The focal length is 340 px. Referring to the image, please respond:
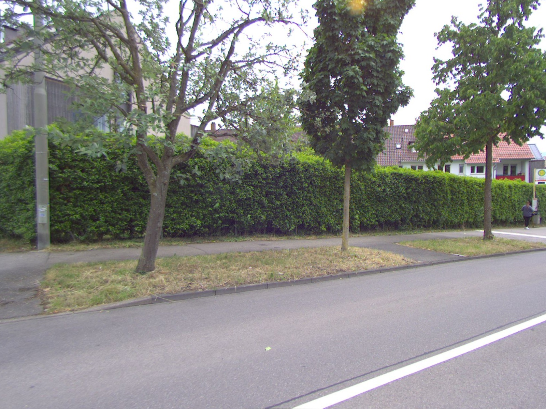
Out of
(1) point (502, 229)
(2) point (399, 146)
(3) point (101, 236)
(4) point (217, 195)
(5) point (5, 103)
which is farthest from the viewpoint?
(2) point (399, 146)

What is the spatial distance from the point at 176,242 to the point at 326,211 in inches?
244

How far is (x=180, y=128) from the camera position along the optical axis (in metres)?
10.5

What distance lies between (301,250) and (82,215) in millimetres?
5845

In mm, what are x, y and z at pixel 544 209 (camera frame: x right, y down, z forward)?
(21081, 348, 25490)

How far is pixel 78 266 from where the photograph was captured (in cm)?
641

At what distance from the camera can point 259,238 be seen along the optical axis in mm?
11338

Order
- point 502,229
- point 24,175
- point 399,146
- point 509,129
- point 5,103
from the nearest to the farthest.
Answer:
point 24,175 < point 509,129 < point 5,103 < point 502,229 < point 399,146

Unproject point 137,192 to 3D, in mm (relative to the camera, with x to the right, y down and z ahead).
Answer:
(-3887, -323, 9760)

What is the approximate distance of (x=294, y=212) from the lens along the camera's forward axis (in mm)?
12582

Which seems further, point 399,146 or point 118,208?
point 399,146

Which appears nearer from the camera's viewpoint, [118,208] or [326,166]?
[118,208]

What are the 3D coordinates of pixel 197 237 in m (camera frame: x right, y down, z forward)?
(-2.33, 1.00, 10.51)

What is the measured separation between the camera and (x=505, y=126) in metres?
12.7

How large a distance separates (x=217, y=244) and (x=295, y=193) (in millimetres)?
3980

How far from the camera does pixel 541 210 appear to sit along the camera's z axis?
25167 millimetres

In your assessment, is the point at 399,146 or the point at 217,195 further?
the point at 399,146

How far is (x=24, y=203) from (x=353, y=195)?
11.1 meters

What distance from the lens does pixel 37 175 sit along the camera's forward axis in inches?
320

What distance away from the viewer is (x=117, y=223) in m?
9.44

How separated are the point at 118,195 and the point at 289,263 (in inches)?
208

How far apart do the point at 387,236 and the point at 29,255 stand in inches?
444

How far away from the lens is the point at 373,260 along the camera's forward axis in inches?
320
